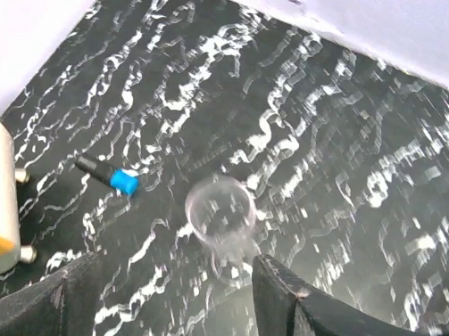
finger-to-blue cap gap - 41.3 cm.
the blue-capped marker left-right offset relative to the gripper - Left: 12.4 cm.
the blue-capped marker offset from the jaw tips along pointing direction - 32.9 cm.
